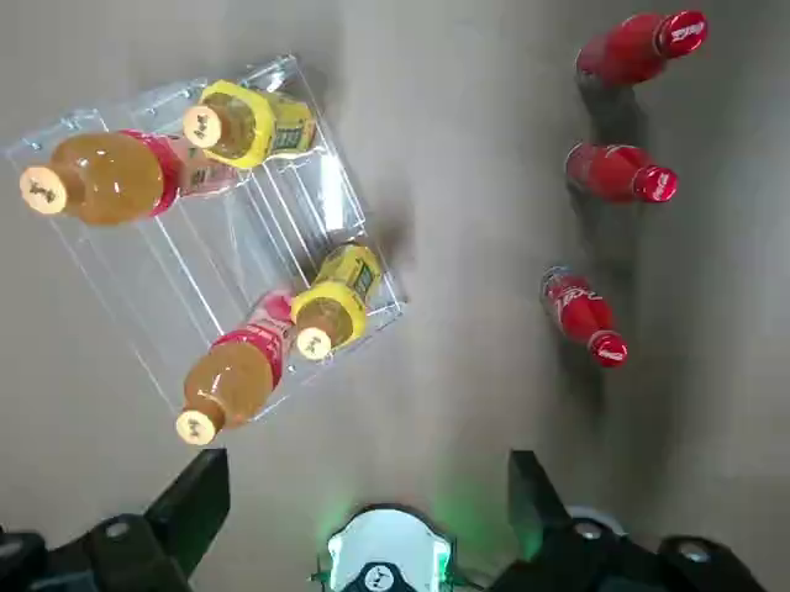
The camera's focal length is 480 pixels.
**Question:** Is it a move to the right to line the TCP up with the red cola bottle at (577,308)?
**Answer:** yes

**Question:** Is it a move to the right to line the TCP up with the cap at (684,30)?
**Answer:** yes

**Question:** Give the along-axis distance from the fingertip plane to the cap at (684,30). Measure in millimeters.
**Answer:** about 197 millimeters

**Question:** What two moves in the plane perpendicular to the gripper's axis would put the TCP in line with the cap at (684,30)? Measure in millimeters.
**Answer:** right: 200 millimeters; up: 213 millimeters

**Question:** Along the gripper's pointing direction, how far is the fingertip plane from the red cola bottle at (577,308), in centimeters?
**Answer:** about 31.7 centimeters

